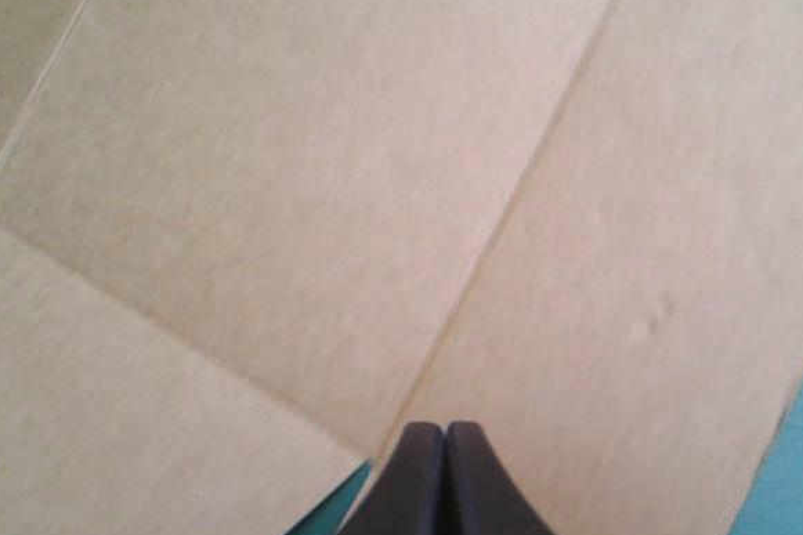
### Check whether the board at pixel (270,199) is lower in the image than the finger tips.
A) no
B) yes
A

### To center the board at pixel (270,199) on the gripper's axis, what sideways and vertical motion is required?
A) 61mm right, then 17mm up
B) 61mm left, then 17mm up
B

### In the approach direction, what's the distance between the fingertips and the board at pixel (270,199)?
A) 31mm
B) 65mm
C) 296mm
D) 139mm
D

